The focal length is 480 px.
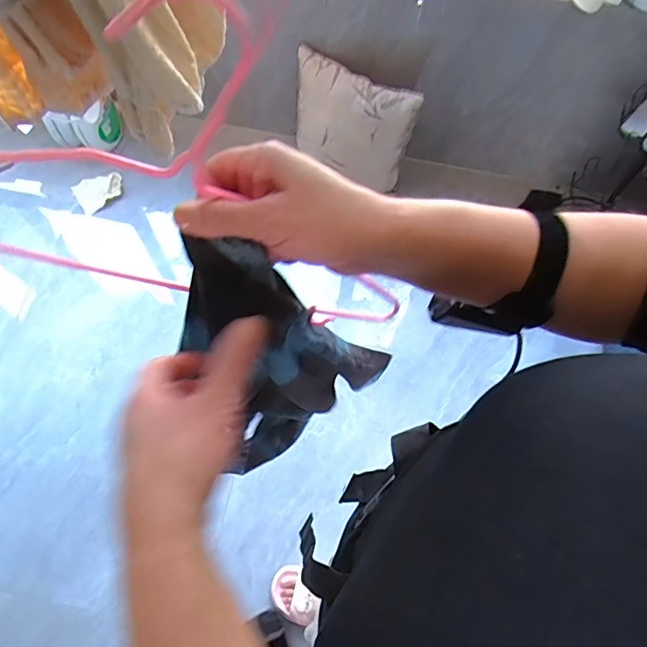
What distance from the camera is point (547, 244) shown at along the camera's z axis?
30.3 cm

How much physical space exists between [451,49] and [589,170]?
1.873 ft

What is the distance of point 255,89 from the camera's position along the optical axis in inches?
59.45

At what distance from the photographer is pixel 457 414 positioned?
1.366 metres

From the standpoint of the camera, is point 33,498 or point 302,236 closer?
point 302,236

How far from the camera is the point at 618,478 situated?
0.621 ft

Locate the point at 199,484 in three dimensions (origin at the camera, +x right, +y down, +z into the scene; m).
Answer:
(-0.063, 0.082, 0.247)

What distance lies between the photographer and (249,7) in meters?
1.289

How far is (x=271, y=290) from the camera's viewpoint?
1.103ft

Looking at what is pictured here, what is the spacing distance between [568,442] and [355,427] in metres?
1.147

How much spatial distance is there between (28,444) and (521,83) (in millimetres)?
1651

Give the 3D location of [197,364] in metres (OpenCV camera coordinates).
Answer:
(-0.087, 0.028, 0.333)

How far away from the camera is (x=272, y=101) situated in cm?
154.7

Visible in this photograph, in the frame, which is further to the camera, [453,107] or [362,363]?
[453,107]

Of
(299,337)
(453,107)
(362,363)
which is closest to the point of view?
(299,337)

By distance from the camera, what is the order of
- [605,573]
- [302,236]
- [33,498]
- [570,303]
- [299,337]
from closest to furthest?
[605,573], [302,236], [570,303], [299,337], [33,498]

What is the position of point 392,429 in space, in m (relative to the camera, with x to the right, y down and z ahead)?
(0.194, 0.297, 1.359)

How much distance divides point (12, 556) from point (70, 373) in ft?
1.549

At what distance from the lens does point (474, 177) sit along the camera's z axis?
1497 mm

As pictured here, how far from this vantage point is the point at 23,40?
0.786 meters

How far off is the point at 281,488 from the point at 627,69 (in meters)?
1.394

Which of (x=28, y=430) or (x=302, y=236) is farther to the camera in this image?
(x=28, y=430)

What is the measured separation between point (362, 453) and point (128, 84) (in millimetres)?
1010
